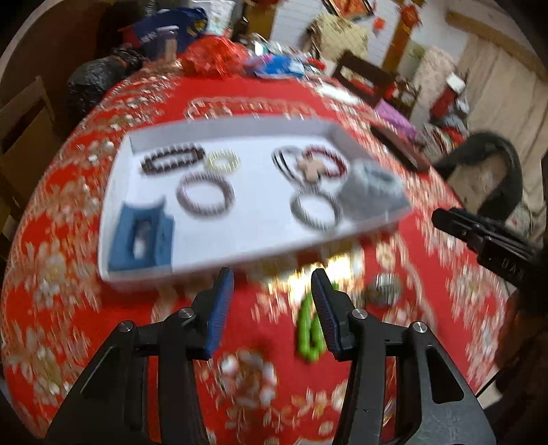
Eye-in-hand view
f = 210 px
### what is distance of point (296, 273) to the camera
(Unit: centimeters) No need to be exact.
19 cm

### camera to the white tray at (113, 219) distance pls
(Unit: centimeters) No need to be exact. It may not be in the frame, in which case answer 'unknown'.
16 cm

